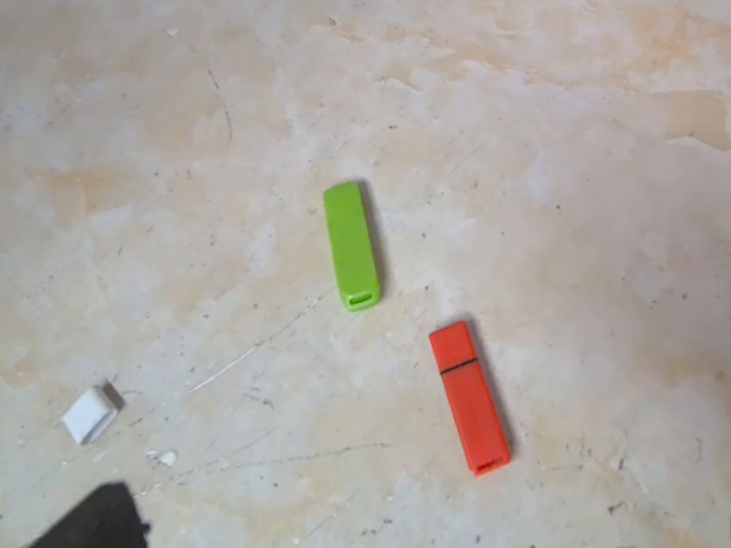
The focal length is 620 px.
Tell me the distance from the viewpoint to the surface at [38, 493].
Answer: approximately 31.1 cm
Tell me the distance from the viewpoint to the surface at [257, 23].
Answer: approximately 35.8 cm
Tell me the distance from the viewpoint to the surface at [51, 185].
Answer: approximately 36.2 cm
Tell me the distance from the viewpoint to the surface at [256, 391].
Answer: approximately 29.6 cm
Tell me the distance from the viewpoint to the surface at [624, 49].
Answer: approximately 29.1 cm
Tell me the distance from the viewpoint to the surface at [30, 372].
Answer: approximately 33.1 cm
